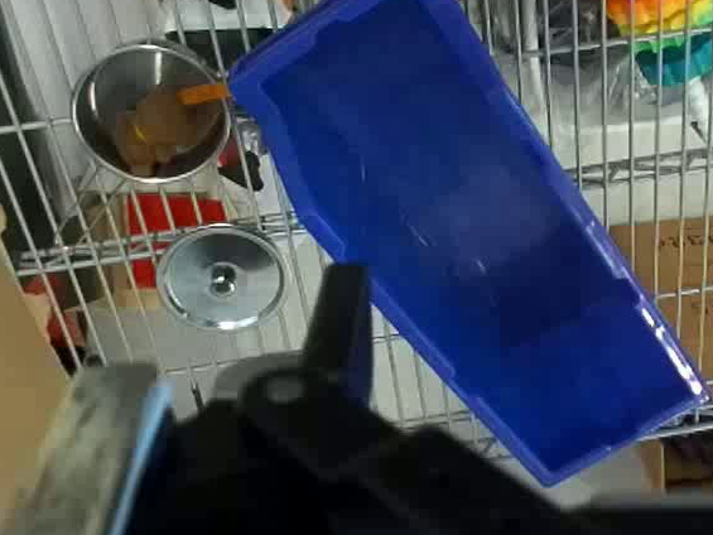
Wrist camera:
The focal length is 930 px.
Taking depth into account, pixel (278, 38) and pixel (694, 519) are 491 mm apart.
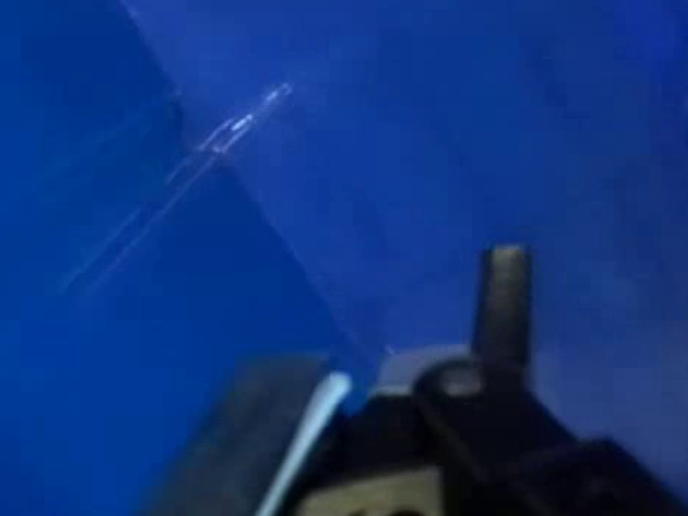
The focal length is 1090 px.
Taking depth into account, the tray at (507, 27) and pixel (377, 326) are 84 mm apart.
